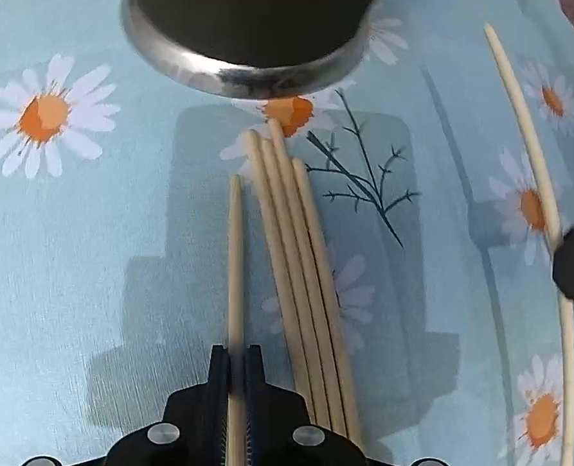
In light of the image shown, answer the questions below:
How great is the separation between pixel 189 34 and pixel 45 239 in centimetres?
9.4

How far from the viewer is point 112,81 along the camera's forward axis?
5.73 inches

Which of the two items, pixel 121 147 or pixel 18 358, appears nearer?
pixel 18 358

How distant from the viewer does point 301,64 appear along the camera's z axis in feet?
0.512

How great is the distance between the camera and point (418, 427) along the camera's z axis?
0.446ft

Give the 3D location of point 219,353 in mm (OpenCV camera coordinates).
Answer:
(-20, 36, 114)

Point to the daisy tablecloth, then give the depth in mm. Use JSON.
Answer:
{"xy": [12, 215], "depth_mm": 122}

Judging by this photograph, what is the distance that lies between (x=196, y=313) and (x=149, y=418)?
0.040 m

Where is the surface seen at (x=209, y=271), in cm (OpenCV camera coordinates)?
(-2.7, 1.3, 13.4)

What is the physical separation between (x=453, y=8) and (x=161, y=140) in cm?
20.8

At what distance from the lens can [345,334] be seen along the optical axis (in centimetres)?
13.9

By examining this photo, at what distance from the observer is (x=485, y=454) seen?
0.139 metres

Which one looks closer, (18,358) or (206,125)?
(18,358)

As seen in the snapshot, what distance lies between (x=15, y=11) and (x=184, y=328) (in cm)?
18.1

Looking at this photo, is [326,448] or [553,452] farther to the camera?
[553,452]

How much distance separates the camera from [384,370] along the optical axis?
5.47 inches

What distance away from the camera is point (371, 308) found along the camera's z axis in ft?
0.472

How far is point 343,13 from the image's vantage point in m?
0.136

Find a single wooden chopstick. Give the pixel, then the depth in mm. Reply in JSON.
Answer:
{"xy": [235, 267], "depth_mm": 136}
